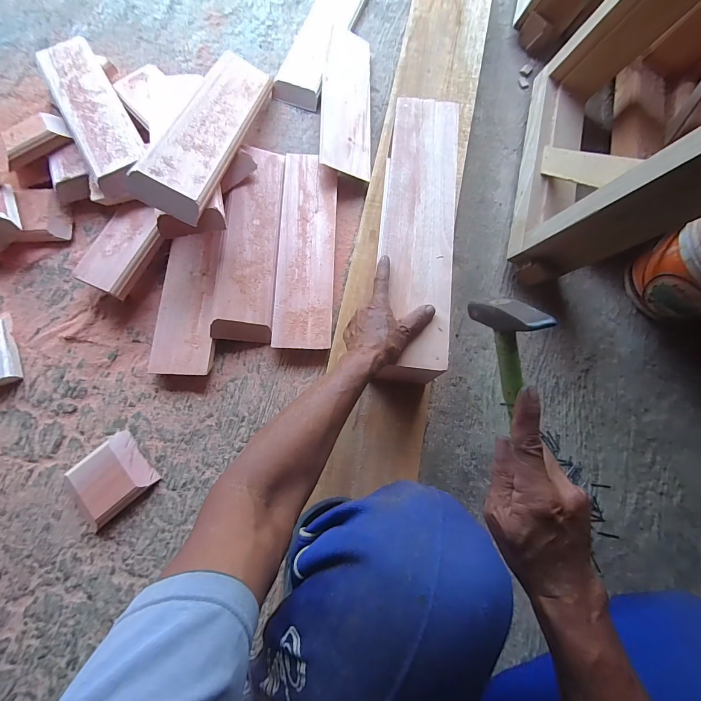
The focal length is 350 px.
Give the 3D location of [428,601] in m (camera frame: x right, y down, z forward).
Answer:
(0.044, 0.140, 0.195)

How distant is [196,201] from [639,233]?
0.703 metres

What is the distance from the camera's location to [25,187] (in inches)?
28.04

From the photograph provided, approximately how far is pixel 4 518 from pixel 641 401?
1.169 m

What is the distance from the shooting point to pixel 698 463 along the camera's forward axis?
2.097 feet

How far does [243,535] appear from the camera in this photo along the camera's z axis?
260 millimetres

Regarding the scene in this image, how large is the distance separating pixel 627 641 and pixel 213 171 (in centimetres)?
84.2

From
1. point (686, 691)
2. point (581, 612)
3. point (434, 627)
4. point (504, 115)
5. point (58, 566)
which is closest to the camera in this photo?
point (434, 627)

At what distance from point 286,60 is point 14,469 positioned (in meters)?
1.013

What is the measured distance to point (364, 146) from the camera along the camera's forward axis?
29.62 inches

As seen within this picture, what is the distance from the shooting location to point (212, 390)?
0.654 meters

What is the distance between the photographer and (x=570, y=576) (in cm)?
27.0

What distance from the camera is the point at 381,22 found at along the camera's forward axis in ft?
2.859

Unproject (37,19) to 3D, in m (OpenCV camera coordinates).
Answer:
(-0.755, -0.798, 0.843)

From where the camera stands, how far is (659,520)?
617 millimetres

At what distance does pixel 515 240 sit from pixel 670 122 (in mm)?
446

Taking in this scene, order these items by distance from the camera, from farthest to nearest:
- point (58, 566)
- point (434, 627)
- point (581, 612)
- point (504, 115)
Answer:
point (504, 115)
point (58, 566)
point (581, 612)
point (434, 627)

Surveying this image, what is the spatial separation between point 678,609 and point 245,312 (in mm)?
688

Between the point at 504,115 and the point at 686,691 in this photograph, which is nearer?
the point at 686,691

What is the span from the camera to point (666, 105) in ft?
2.539

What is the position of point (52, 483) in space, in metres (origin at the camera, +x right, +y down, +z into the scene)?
(-0.524, 0.234, 0.615)

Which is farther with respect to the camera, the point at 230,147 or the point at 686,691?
the point at 230,147

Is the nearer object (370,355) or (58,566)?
(370,355)
